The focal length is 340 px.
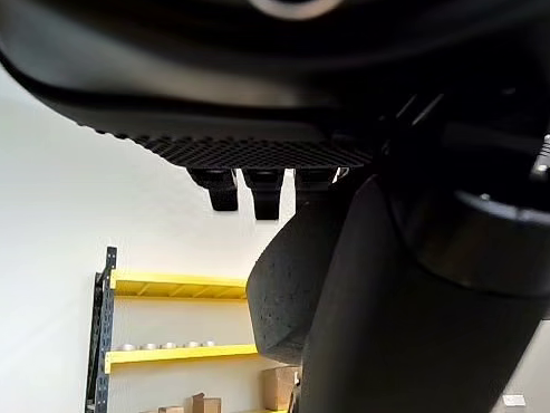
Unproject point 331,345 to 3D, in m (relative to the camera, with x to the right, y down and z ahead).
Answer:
(0.013, 0.032, 0.074)

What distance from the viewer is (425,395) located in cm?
6.9

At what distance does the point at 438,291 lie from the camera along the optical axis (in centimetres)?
6.0

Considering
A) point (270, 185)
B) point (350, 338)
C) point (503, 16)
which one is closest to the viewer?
point (503, 16)

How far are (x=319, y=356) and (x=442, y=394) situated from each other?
0.027 meters

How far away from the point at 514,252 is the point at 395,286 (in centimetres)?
2.1

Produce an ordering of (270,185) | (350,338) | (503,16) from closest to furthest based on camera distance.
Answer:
(503,16) < (350,338) < (270,185)

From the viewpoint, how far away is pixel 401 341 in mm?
65

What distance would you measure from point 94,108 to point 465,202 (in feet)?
0.216

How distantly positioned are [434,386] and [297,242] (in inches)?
2.23

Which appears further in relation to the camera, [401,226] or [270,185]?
[270,185]

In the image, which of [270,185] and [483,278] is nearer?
[483,278]

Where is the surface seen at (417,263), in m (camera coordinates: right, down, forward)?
(0.026, 0.011, 0.059)

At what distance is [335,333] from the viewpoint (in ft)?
0.238

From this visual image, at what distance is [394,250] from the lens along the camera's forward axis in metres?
0.061

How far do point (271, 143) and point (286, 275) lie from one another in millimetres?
57

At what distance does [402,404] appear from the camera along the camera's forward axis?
0.230 ft

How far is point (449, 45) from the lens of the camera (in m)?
0.051

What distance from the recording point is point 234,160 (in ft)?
0.286

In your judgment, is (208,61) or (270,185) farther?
(270,185)

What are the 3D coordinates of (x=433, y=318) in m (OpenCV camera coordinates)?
(0.030, 0.022, 0.062)

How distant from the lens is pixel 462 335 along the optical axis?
2.47 inches

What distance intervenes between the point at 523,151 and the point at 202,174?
3.92 inches
